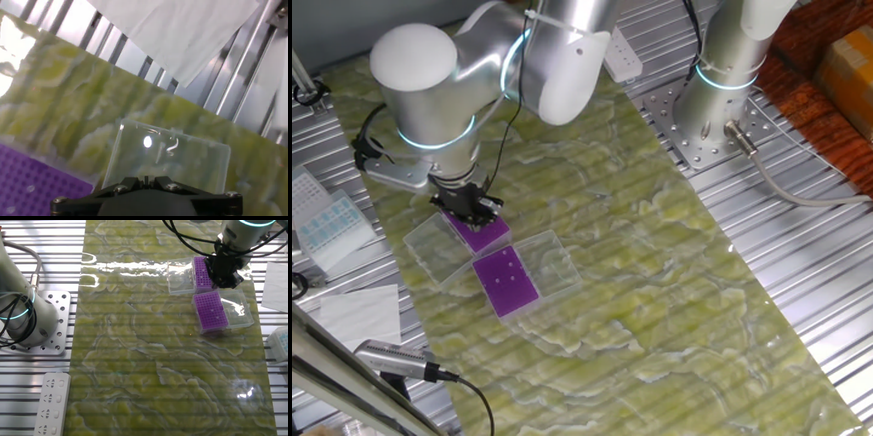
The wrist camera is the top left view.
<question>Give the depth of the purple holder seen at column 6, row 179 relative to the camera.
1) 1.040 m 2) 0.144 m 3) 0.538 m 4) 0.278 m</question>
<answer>4) 0.278 m</answer>
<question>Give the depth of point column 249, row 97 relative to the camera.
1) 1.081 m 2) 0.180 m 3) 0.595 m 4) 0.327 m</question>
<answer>4) 0.327 m</answer>
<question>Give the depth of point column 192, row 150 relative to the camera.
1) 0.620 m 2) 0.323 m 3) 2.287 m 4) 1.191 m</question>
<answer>2) 0.323 m</answer>
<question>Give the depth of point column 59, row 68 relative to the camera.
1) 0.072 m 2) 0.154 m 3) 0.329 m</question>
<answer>3) 0.329 m</answer>
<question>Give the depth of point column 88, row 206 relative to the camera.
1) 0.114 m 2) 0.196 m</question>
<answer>1) 0.114 m</answer>
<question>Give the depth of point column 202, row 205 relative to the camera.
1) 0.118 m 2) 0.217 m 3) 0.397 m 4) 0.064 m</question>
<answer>1) 0.118 m</answer>
